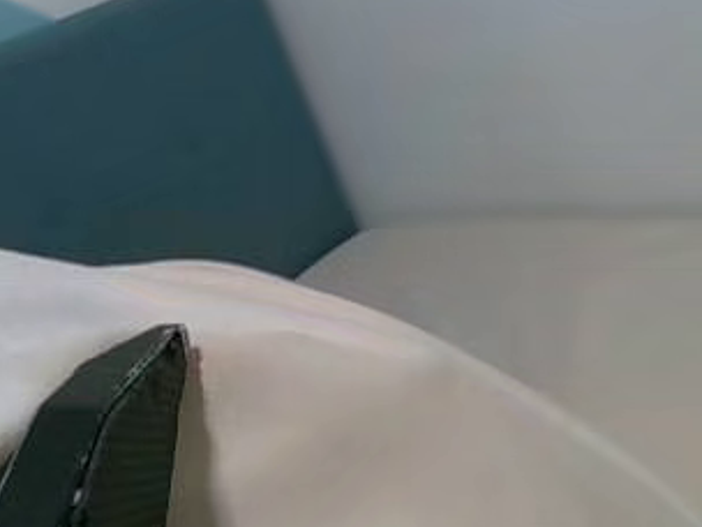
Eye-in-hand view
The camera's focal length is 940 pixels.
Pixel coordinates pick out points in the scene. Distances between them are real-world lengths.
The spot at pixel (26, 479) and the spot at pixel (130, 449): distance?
10 millimetres

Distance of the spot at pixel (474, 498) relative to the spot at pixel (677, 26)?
863 millimetres

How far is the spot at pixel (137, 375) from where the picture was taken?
92 millimetres

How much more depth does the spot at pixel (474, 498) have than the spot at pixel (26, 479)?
32 millimetres

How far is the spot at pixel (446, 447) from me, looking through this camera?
115 millimetres

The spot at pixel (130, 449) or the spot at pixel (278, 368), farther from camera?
the spot at pixel (278, 368)

